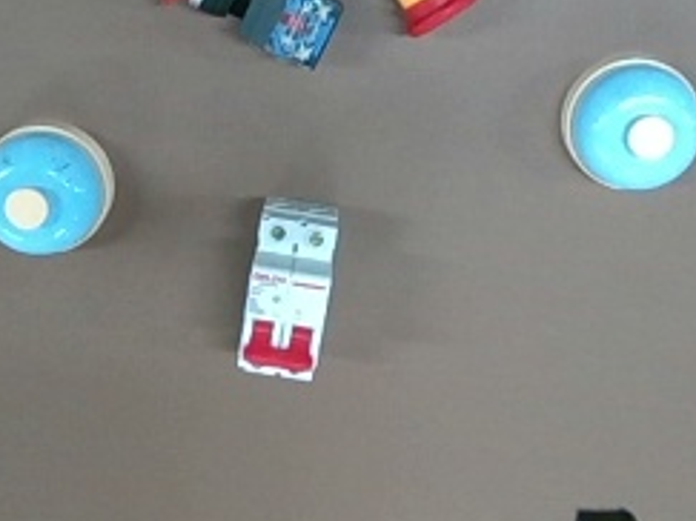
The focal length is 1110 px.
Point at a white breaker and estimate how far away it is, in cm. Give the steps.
Position in the image: (299, 233)
Endpoints: (276, 373), (302, 201)
Apparent size = √((302 − 276)² + (373 − 201)²) = 174 px
Physical size ≈ 8.1 cm
Distance = focal length × physical size / apparent size = 1110 × 8.1 / 174 = 51.7 cm
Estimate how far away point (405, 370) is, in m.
0.562
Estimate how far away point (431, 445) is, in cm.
57.0
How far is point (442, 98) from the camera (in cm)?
53.4
